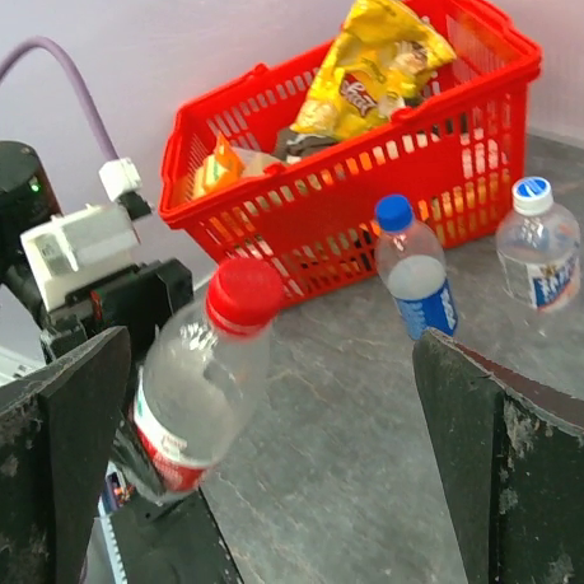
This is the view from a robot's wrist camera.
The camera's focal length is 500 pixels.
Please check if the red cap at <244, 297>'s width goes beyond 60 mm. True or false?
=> False
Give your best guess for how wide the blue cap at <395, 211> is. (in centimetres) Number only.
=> 3.1
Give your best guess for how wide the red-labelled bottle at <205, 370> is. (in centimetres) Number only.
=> 6.3
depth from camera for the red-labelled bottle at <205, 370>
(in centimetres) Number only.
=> 23.9
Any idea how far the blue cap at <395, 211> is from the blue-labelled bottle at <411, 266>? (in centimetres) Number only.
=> 5.7
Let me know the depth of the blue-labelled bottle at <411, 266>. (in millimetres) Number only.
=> 448
